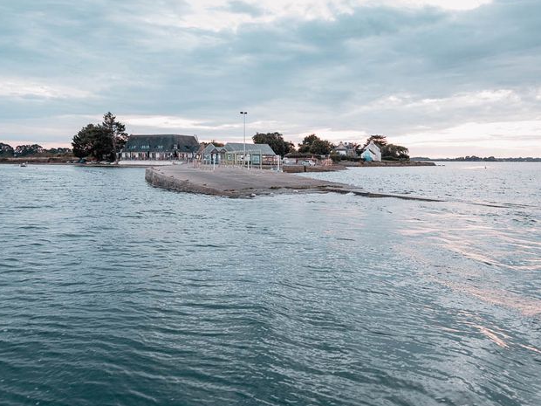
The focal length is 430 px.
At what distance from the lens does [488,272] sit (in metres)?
12.7

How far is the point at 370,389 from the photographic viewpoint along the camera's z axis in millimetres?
5952

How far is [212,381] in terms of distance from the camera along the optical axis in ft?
20.1

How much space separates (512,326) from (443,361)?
2.49 meters

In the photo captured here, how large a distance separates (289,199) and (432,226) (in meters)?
14.6

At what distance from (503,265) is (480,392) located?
8.97 m

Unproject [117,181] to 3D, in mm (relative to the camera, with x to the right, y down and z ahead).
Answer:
(-23926, -3399, 66559)

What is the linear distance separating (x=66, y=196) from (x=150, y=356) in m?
36.9

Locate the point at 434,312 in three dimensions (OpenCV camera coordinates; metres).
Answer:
(3.50, 2.33, 9.11)

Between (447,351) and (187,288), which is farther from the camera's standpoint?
(187,288)

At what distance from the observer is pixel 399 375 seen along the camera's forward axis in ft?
20.8

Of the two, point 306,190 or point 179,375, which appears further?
point 306,190

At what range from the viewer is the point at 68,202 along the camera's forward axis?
34.0 meters

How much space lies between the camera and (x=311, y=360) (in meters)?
6.81

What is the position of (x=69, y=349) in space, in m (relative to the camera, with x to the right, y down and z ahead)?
(-3.35, 2.44, 7.09)

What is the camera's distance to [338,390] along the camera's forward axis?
5916mm

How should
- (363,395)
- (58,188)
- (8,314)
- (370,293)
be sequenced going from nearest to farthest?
(363,395) → (8,314) → (370,293) → (58,188)

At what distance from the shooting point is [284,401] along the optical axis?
222 inches

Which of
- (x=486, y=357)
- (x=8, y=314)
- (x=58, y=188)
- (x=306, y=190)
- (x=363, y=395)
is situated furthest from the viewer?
(x=58, y=188)

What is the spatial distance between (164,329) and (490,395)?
5473 millimetres

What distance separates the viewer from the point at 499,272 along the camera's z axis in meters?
12.8

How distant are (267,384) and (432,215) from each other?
23.2 metres

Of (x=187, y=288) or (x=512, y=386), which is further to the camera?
(x=187, y=288)
